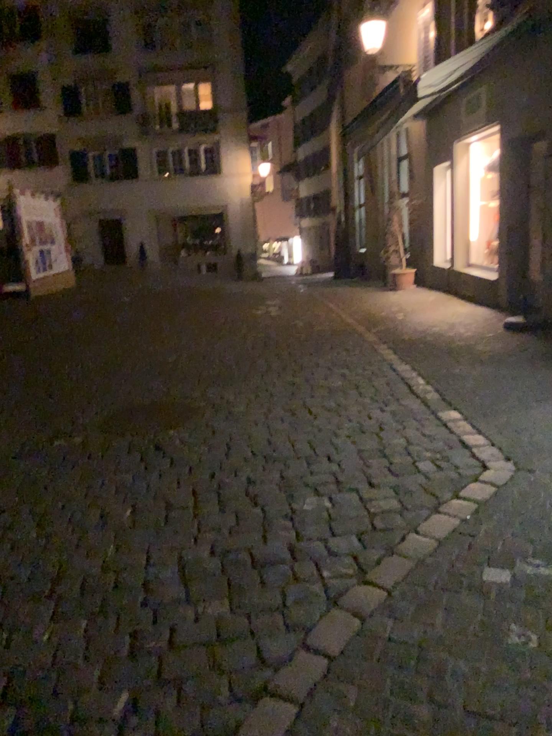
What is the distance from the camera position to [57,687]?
1957mm

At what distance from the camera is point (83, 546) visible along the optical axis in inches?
110

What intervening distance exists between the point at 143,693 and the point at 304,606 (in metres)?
0.64

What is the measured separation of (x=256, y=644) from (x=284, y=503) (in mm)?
1025

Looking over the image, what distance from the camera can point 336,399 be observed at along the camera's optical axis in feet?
15.3

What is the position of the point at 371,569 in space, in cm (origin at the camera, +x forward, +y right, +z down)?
(244, 39, 84)

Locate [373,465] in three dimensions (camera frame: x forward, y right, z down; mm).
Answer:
(3428, 558, 597)

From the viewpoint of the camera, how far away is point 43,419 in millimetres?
4613

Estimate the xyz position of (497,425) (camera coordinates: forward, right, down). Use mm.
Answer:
(3836, 1404, 414)

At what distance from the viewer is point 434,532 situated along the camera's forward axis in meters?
2.68

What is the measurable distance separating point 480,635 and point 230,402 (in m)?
2.98

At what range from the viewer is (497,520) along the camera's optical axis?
272cm

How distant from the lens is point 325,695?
183cm

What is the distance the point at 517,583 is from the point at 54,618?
1.74 m

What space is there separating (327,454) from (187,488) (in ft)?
2.86

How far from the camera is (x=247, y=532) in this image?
281 cm

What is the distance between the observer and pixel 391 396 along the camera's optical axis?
462cm

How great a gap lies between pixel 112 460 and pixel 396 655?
2299 millimetres
